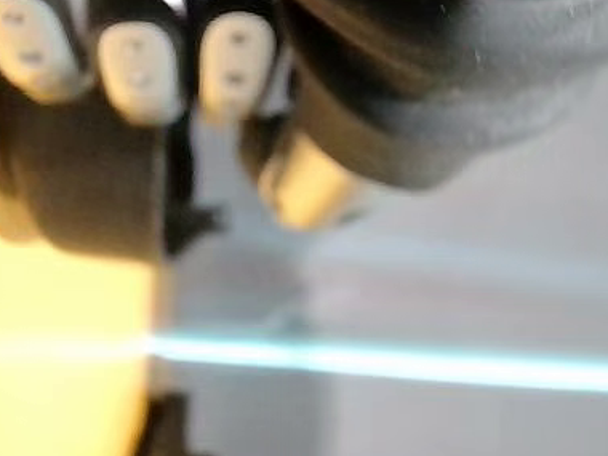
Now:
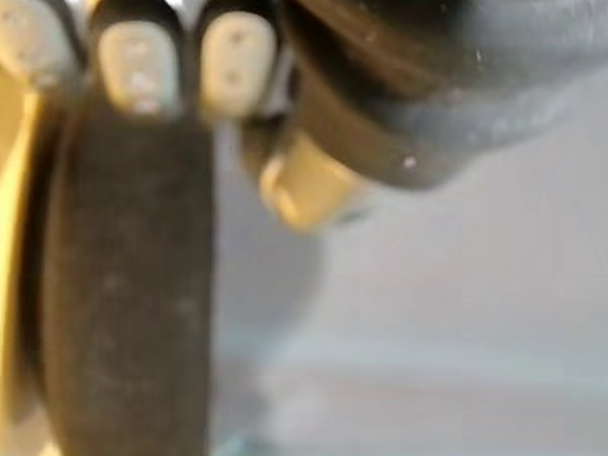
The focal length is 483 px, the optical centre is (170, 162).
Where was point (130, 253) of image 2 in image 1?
hidden
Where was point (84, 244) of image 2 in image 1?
hidden
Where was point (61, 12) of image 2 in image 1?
on the gripper
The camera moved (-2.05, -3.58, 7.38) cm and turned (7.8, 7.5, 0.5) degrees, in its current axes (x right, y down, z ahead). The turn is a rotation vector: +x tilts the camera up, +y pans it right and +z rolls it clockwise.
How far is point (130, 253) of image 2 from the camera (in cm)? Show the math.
In image 1: hidden, so can't triangulate
Depth by eye ≈ 11.6 cm
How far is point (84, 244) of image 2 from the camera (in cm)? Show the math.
In image 1: hidden, so can't triangulate
Depth by eye ≈ 11.2 cm
